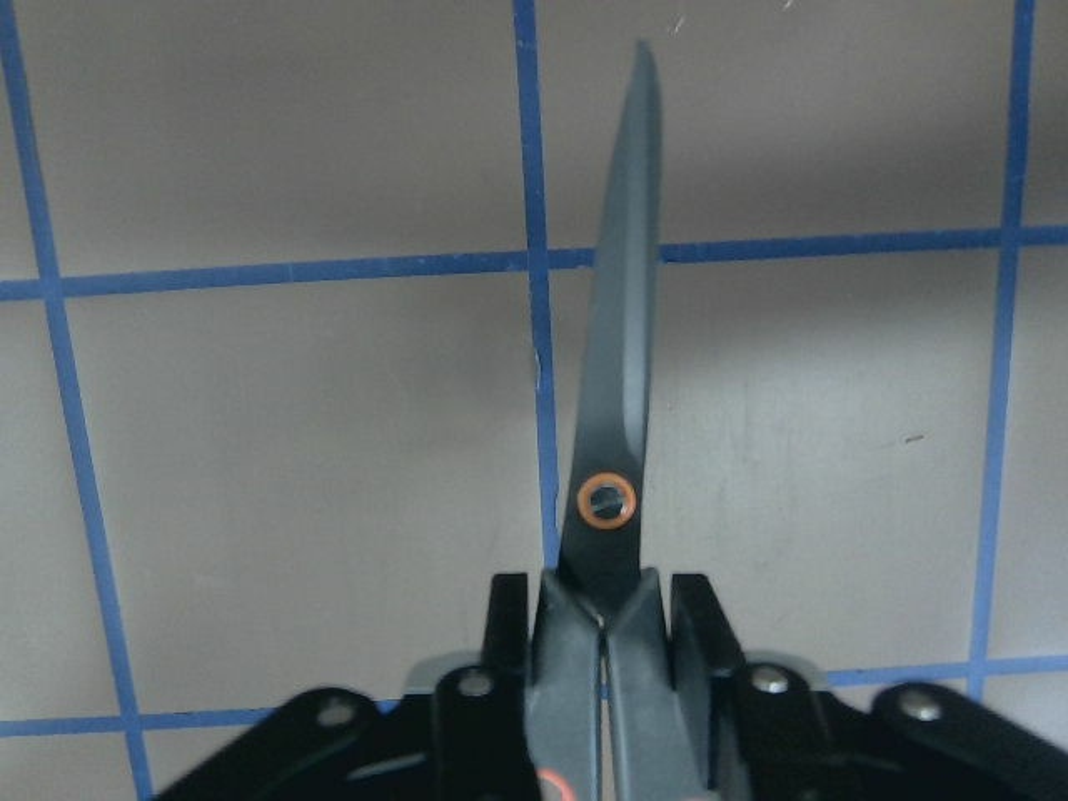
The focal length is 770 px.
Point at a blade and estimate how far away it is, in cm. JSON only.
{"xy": [598, 559], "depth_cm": 14.6}
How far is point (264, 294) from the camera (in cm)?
38.2
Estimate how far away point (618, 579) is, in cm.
14.6
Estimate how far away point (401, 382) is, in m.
0.39
